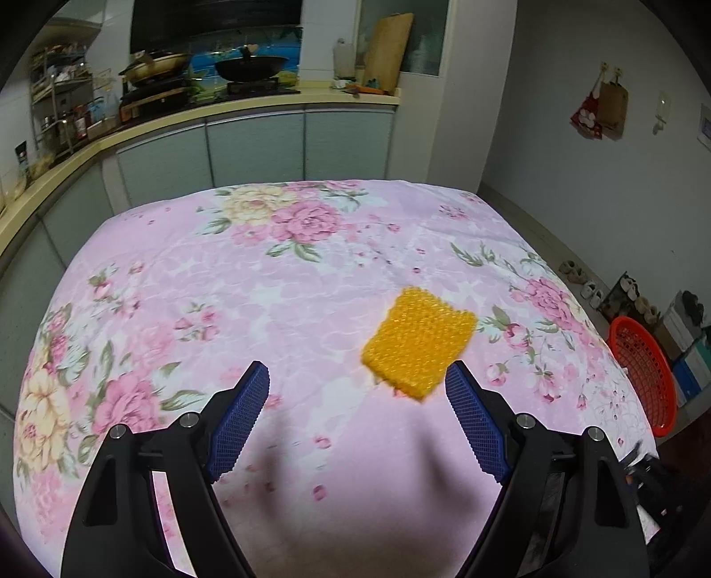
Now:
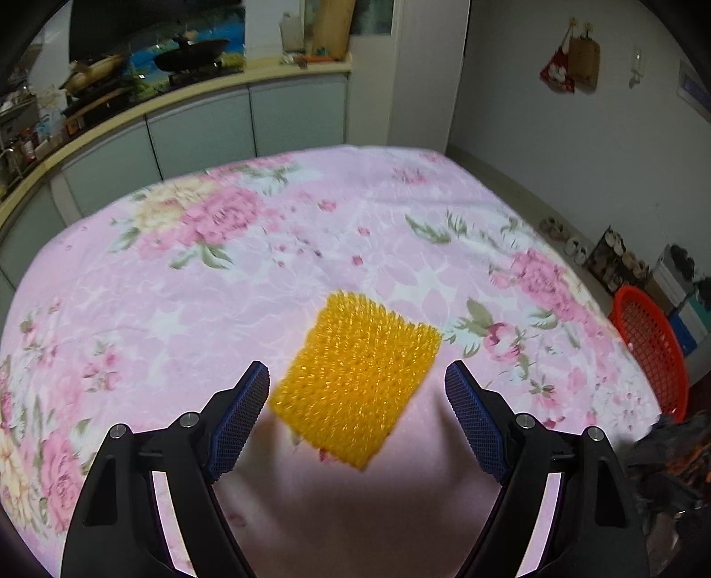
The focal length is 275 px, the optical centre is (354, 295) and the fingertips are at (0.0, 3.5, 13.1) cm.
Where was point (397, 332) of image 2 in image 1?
[449, 314]
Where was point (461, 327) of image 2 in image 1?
[488, 322]
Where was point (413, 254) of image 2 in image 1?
[457, 271]
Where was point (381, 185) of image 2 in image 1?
[432, 217]
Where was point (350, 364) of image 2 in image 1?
[418, 332]
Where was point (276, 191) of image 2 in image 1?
[351, 210]
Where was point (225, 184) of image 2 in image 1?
[306, 197]
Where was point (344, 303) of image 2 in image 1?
[414, 294]
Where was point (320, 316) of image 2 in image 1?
[397, 300]
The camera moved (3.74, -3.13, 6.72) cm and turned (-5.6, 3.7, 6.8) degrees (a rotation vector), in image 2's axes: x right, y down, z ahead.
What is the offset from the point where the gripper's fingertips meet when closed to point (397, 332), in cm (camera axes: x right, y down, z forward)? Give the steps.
Same point in image 1: (449, 314)
Lens distortion: small
With the camera's turn undone = (449, 314) rotated by (5.6, -3.7, -6.8) degrees = (430, 277)
Parallax in y = 277 - 332 = -55 px
Pixels from centre = 277 - 295 = -18 px
Depth = (focal length * move down - pixels from centre * move ahead) / parallax = (275 * (-3.13) - (-18) * 6.72) / (-55) = (-860.75 - (-120.96)) / (-55) = -739.79 / (-55) = 13.5 cm
Right of the camera = (x - centre x) * depth / focal length = (397 - 354) * 13.5 / 275 = 2.1 cm
Down from the camera = (y - centre y) * depth / focal length = (332 - 295) * 13.5 / 275 = 1.8 cm
From the fingertips = (right, down, depth) - fingertips = (2.1, 1.8, 13.5) - (0.0, 3.5, 13.1) = (2.1, -1.7, 0.4) cm
Is that point where the fingertips would close? maybe
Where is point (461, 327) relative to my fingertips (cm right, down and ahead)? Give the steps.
Same point in image 1: (488, 322)
Lens distortion: small
With the camera's turn undone = (488, 322) rotated by (5.6, -3.7, -6.8) degrees = (467, 280)
Parallax in y = 280 - 327 = -47 px
Pixels from centre = 280 - 295 = -15 px
Depth = (focal length * move down - pixels from centre * move ahead) / parallax = (275 * (-3.13) - (-15) * 6.72) / (-47) = (-860.75 - (-100.8)) / (-47) = -759.95 / (-47) = 16.2 cm
Right of the camera: about 6.7 cm
Down from the camera: about 2.0 cm
From the fingertips = (right, down, depth) - fingertips = (6.7, 2.0, 16.2) - (0.0, 3.5, 13.1) = (6.7, -1.5, 3.1) cm
Is that point where the fingertips would close? no
